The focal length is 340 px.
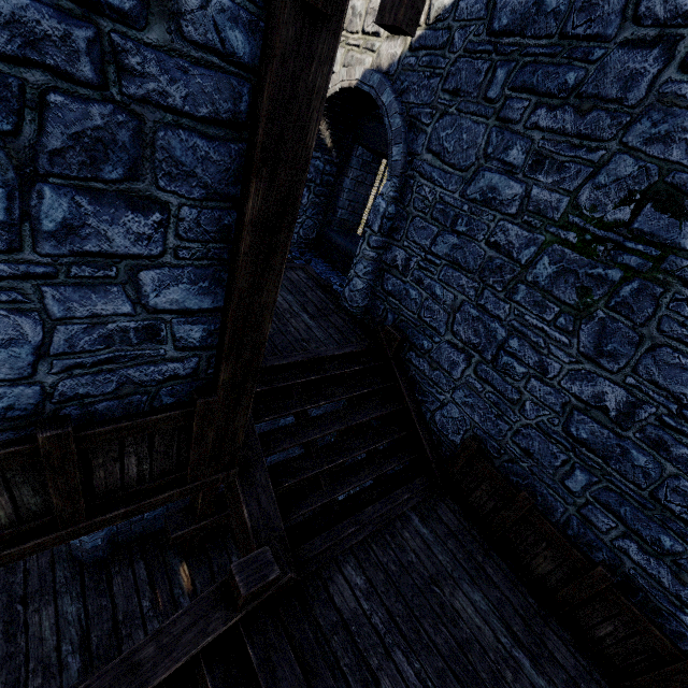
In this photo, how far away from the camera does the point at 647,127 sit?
3.30 m

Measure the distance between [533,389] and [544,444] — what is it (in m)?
0.71

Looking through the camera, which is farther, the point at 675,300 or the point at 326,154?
the point at 326,154

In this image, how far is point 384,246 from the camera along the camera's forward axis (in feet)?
19.8

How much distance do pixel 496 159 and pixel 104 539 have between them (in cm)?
800

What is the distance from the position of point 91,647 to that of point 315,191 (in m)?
9.16

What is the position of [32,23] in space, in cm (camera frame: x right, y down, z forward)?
(-112, -115, 124)

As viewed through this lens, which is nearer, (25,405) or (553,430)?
(25,405)

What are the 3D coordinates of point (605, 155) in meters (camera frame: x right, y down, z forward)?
(2.72, -1.96, 3.57)

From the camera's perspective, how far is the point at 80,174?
61.4 inches

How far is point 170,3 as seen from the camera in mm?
1399

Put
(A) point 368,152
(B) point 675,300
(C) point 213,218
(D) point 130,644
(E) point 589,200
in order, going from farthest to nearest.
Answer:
(A) point 368,152 > (D) point 130,644 > (E) point 589,200 > (B) point 675,300 > (C) point 213,218

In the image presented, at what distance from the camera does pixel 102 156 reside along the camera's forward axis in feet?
5.14

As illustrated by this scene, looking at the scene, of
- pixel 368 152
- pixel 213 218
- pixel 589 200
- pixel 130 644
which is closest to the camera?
pixel 213 218

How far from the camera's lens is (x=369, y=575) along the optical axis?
159 inches

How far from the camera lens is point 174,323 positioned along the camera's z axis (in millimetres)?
2287

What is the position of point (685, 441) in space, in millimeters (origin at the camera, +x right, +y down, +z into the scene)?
(3337, 951, 3363)

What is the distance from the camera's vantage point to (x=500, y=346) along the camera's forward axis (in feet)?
15.3

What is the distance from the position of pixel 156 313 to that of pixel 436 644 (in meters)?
4.34

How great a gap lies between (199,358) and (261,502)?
2071 millimetres

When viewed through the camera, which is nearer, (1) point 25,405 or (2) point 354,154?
(1) point 25,405

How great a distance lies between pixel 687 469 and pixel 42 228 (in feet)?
17.7

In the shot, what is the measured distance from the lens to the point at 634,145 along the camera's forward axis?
133 inches
